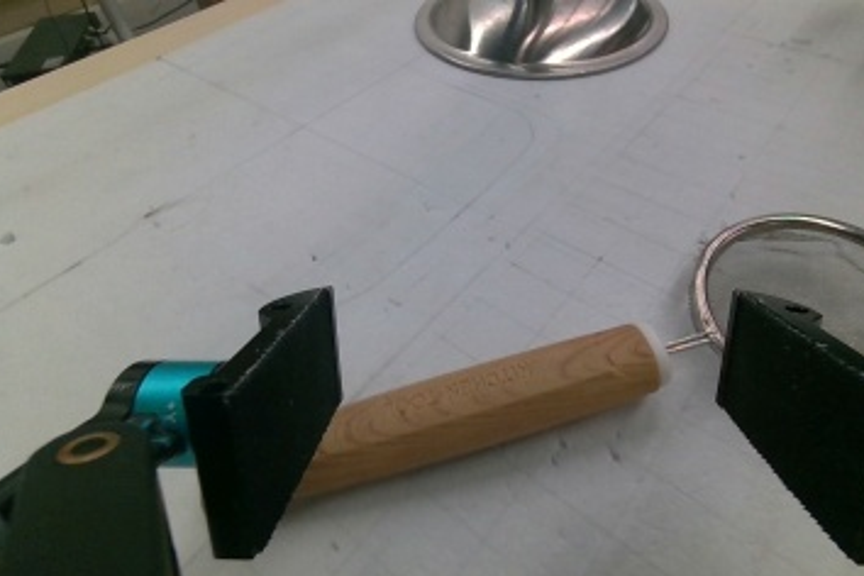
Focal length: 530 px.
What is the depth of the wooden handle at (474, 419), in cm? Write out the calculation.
Real span: about 2.0 cm
Endpoints: (461, 372), (483, 447)
Span in pixels = sqrt((483 - 461)^2 + (447 - 372)^2) = 78 px
Distance from the camera = focal length * real span / span in pixels = 530 * 2.0 / 78 = 13.6 cm
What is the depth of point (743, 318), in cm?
9.4
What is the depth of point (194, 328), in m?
0.177
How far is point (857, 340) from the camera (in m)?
0.165
